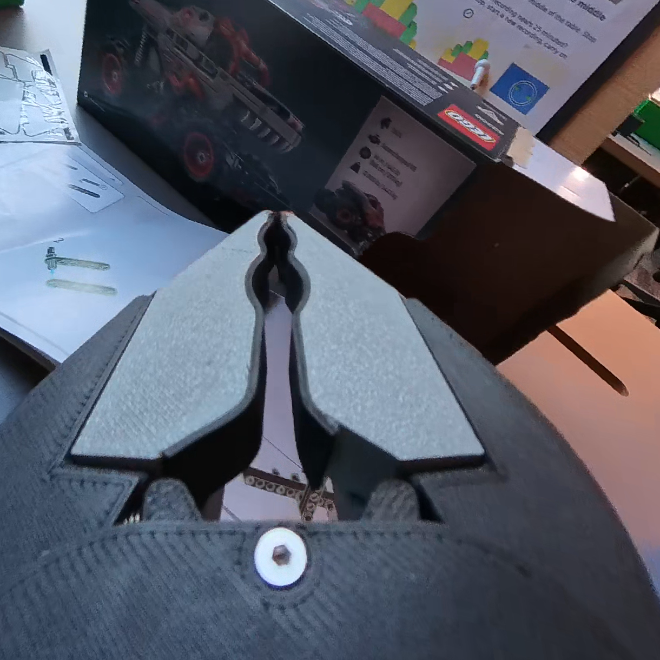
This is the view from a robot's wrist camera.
Seen from the camera, the surface at [262, 257] lies at a depth of 107 millimetres.
Seen from the camera, the surface at [650, 197] lies at a depth of 2929 millimetres.
Seen from the camera, the surface at [389, 413] lies at a depth of 76 millimetres.
